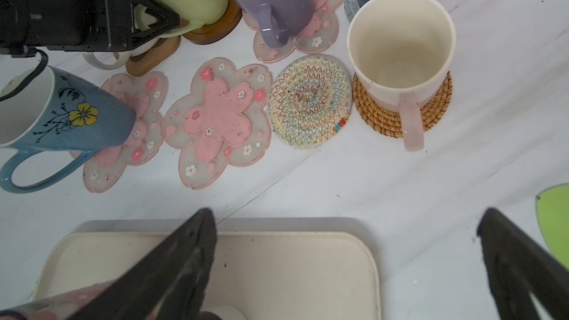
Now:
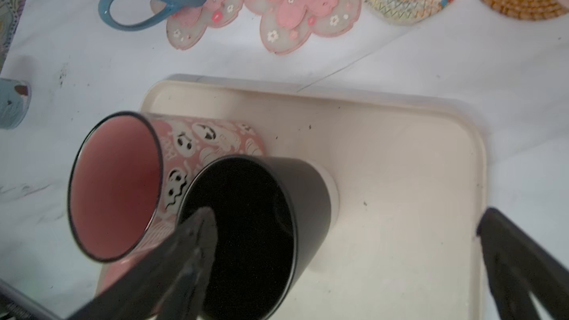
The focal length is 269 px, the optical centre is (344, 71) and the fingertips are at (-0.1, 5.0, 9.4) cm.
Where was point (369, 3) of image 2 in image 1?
[277, 132]
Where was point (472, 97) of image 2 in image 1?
[366, 214]
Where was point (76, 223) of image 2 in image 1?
out of view
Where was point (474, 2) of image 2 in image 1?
[361, 124]
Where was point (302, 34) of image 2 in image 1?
[218, 166]
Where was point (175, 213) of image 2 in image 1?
out of view
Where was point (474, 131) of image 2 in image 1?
[367, 250]
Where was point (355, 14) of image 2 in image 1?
[266, 142]
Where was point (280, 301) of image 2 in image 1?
out of view
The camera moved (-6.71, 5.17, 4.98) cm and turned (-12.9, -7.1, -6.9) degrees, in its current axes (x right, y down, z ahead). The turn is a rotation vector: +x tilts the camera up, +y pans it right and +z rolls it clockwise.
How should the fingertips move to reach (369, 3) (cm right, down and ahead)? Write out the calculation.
Same point in image 1: (277, 132)
Lens distortion: small, but non-square pixels can throw off triangulation
Depth by eye ≈ 27.3 cm
Right of the camera ≈ 2.5 cm
Down from the camera ≈ -6.4 cm
Offset = (right, down, depth) - fingertips = (2.5, -6.4, 27.3) - (-0.1, 5.0, 9.4) = (2.6, -11.4, 17.9) cm
Between the fingers? no
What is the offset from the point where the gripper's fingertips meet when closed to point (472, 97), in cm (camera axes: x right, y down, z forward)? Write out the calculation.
Same point in image 1: (366, 214)
Lens distortion: small
Without the rotation = (366, 214) rotated by (12.9, 7.1, 6.9) degrees = (384, 148)
Shift in x = 384 - 472 = -88 px
Pixels from centre = 384 - 344 = 40 px
Depth = (focal length × move right - pixels from centre × move ahead) / shift = (269 × (-6.71) - 40 × 4.98) / (-88) = (-1804.99 - 199.2) / (-88) = -2004.19 / (-88) = 22.8 cm
Right of the camera = (x - centre x) × depth / focal length = (472 - 344) × 22.8 / 269 = 10.8 cm
Down from the camera = (y - centre y) × depth / focal length = (97 - 71) × 22.8 / 269 = 2.2 cm
Offset = (right, down, depth) - fingertips = (10.8, 2.2, 22.8) - (-0.1, 5.0, 9.4) = (10.9, -2.8, 13.4) cm
Between the fingers? no
